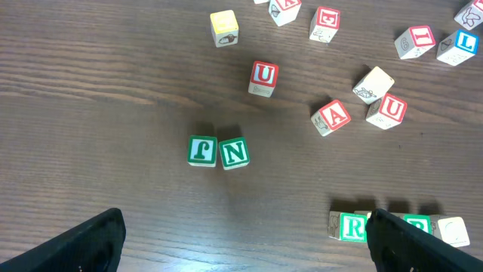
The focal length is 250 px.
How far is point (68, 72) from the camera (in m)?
0.306
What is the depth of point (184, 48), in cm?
32.5
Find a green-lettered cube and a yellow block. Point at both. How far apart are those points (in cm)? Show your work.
Green-lettered cube: pixel (201, 148), depth ≈ 26.6 cm
Yellow block: pixel (223, 20), depth ≈ 30.3 cm
Offset in the image plane ≈ 15.8 cm
Depth offset = 30.3 − 26.6 = 3.7 cm
Distance = √(offset in the image plane² + depth offset²) = √(15.8² + 3.7²) = 16.2 cm
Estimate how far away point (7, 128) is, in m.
0.286
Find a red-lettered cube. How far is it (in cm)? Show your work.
Location: (330, 117)
Opposite edges: (316, 126), (344, 109)
Span in pixels = √((344 − 316)² + (126 − 109)²) = 33 px
Actual span ≈ 3.8 cm
Distance = focal length × actual span ÷ span in pixels = 250 × 3.8 ÷ 33 = 28.8 cm
